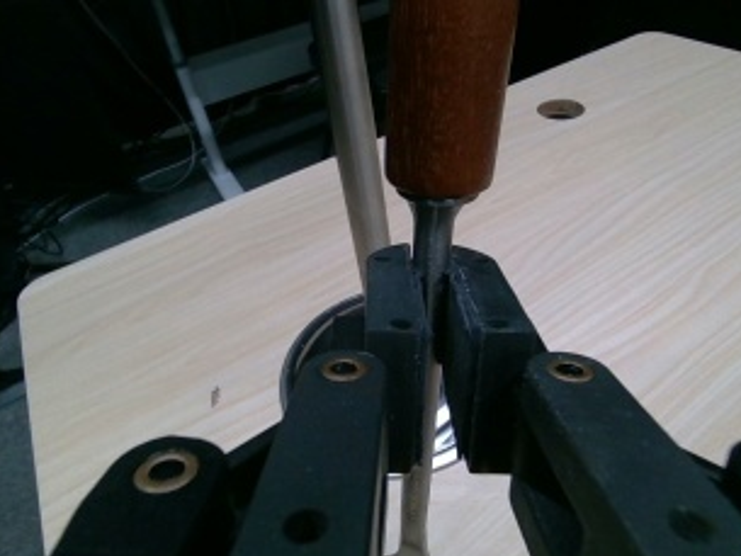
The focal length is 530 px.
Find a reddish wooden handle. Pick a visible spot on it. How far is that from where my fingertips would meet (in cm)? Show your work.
Where the fingertips would meet: pixel (438, 301), depth: about 11.2 cm
Reddish wooden handle: pixel (450, 32), depth: about 8.2 cm
Forward = object depth - fingertip depth = 8.2 - 11.2 = -3.0 cm
Right of the fingertips: about -0.1 cm
Down from the fingertips: about -4.2 cm
Straight-line distance = sqrt(forward^2 + right^2 + down^2) = sqrt((-3.0)^2 + (-0.1)^2 + (-4.2)^2) = 5.2 cm
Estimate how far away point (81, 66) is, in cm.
131.8
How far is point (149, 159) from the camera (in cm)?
178.0
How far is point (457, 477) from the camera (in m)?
0.285
